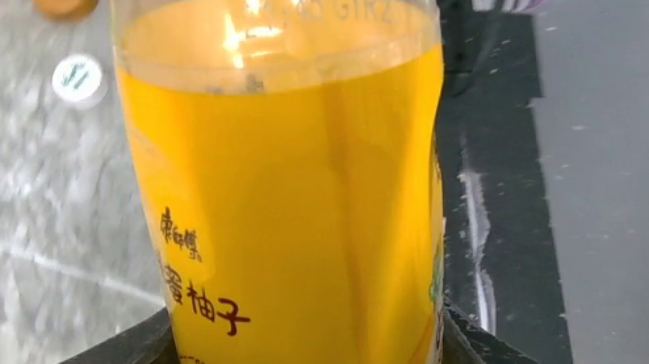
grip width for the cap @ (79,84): 3.3 centimetres
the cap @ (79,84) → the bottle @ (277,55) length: 31.0 centimetres
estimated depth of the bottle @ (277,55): 5.6 centimetres
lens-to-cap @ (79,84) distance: 31.4 centimetres
